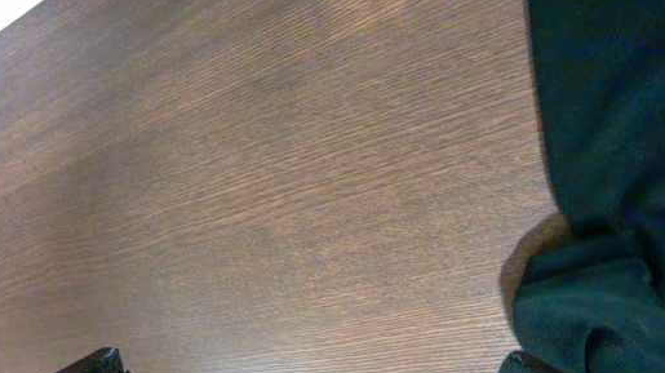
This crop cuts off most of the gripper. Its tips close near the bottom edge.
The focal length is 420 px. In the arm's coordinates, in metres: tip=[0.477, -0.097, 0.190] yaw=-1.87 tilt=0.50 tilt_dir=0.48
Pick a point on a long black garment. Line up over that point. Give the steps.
Long black garment: pixel (625, 181)
Going straight down, the gripper lands at: (417, 249)
Offset right in the image: about 0.112 m
Offset up in the image: about 0.046 m
Image right, in the arm's axes = (cos(yaw), sin(yaw)) = (cos(-1.87), sin(-1.87)) = (-0.295, -0.956)
Image up, in the arm's axes = (-sin(yaw), cos(yaw)) = (0.956, -0.295)
Move = offset right * image right + offset up * image up = 0.112 * (-0.295, -0.956) + 0.046 * (0.956, -0.295) = (0.011, -0.121) m
New position = tip + move = (0.477, -0.097) + (0.011, -0.121) = (0.488, -0.218) m
Distance to move = sqrt(0.011^2 + (-0.121)^2) = 0.121 m
Lined up already (within 0.02 m)? 0.121 >= 0.02, so no
